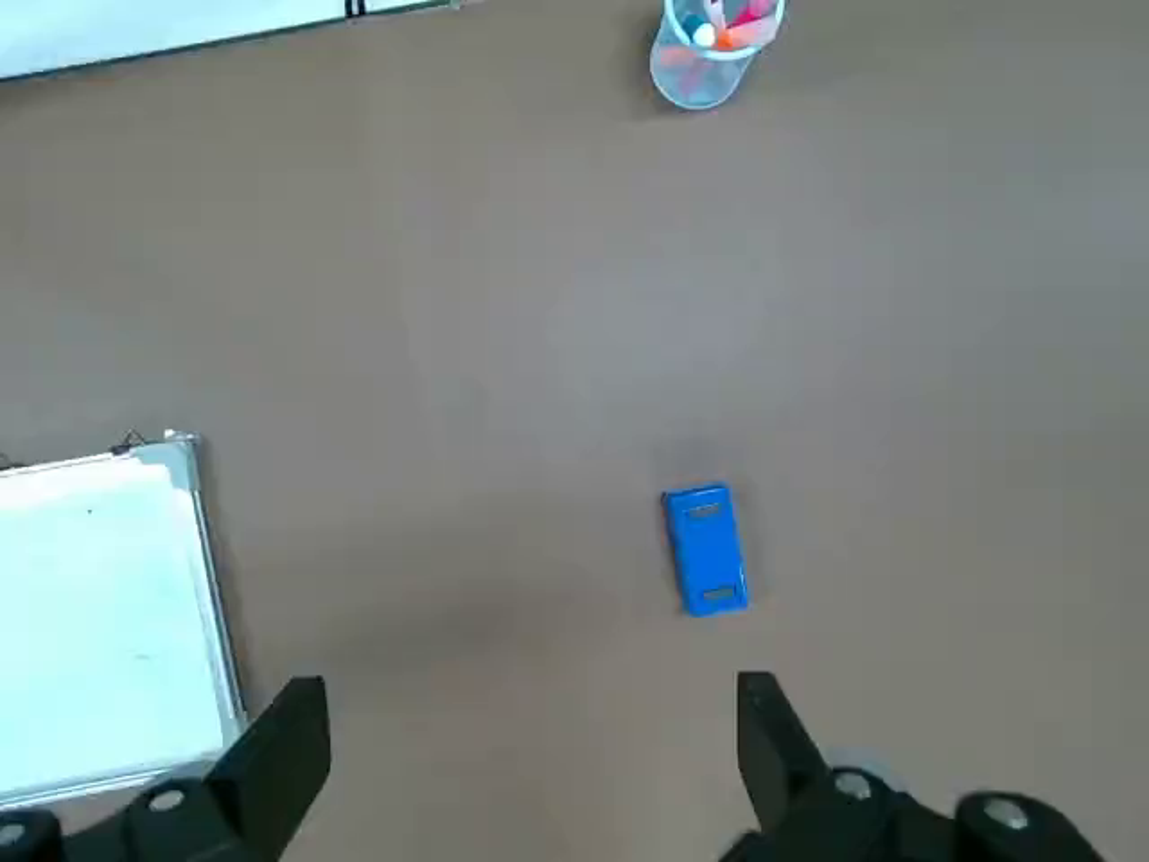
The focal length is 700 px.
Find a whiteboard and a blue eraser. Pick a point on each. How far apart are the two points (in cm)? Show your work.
Whiteboard: pixel (121, 692), depth ≈ 61.3 cm
Blue eraser: pixel (701, 512), depth ≈ 58.9 cm
Difference in the image plane ≈ 53.6 cm
Depth difference = 61.3 − 58.9 = 2.4 cm
Straight-line distance = √(difference in the image plane² + depth difference²) = √(53.6² + 2.4²) = 53.7 cm
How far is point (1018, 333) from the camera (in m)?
0.62
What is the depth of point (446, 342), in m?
0.61
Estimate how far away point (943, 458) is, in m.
0.62
